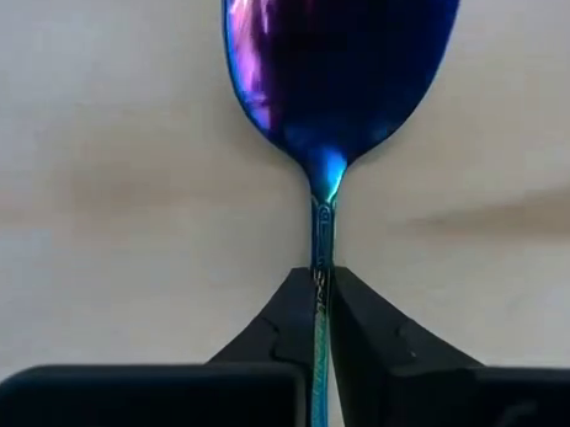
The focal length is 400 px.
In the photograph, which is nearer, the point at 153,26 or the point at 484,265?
the point at 153,26

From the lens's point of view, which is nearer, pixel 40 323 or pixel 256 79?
pixel 256 79

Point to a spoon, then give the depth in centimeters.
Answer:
[324,78], 9.3 centimeters

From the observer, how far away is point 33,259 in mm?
110

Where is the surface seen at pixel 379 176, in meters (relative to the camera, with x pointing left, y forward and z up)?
(-0.025, 0.105, 0.010)

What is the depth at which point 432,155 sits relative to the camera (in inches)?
4.09

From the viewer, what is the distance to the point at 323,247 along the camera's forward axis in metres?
0.107

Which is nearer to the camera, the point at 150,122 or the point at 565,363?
the point at 150,122

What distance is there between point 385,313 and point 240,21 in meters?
0.069

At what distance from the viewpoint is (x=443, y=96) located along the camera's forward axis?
0.098 metres

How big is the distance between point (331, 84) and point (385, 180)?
0.030 meters

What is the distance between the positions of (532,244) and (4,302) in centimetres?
15.5

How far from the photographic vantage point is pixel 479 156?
0.105m

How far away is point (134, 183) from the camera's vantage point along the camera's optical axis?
0.103m

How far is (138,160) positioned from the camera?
10.1 cm

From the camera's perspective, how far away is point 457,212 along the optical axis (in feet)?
0.363

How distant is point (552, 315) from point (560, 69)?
3.02 inches

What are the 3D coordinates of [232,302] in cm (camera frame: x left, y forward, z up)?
(1.6, 11.8, -2.6)
